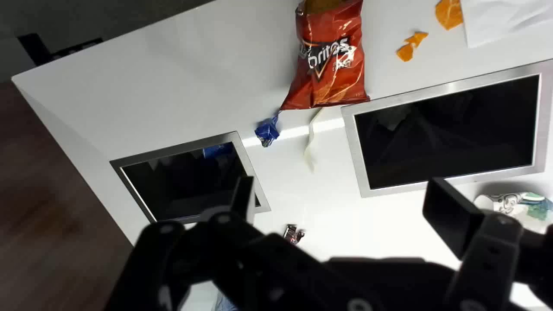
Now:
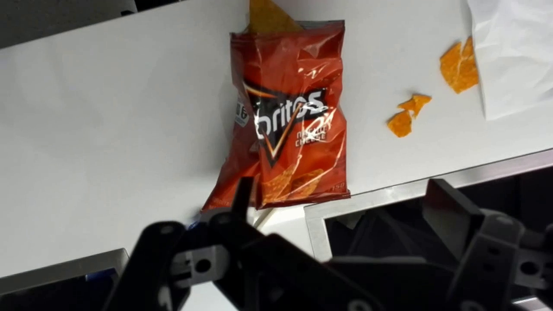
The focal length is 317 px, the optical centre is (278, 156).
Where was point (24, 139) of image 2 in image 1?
[183, 69]
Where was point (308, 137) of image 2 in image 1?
[340, 65]
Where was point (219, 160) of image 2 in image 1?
[290, 78]
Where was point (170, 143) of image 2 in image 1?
[261, 69]
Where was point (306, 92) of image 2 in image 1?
[338, 39]
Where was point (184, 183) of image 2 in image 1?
[269, 93]
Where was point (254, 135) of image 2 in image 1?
[308, 66]
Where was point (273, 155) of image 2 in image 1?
[318, 77]
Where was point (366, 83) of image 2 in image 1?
[382, 26]
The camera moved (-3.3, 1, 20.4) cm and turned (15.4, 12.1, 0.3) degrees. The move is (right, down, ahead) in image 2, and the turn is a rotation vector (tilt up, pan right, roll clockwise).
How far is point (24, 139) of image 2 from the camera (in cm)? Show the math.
Same point in image 1: (183, 69)
Lens distortion: small
Corrected for the turn = (183, 69) rotated by (-15.4, -12.1, -0.3) degrees = (109, 154)
Shift in x = 109 - 24 = 85 px
Pixels from centre = 109 - 278 = -169 px
Depth = (focal length × move right - pixels from centre × move ahead) / shift = (317 × (-3.3) - (-169) × 20.4) / 85 = (-1046.1 - (-3447.6)) / 85 = 2401.5 / 85 = 28.3 cm
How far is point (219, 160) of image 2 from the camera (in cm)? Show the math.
Same point in image 1: (290, 78)
Lens distortion: small
Corrected for the turn = (290, 78) rotated by (-15.4, -12.1, -0.3) degrees = (223, 165)
Shift in y = 165 - 160 = 5 px, too small to triangulate
Depth by eye ≈ 29.6 cm
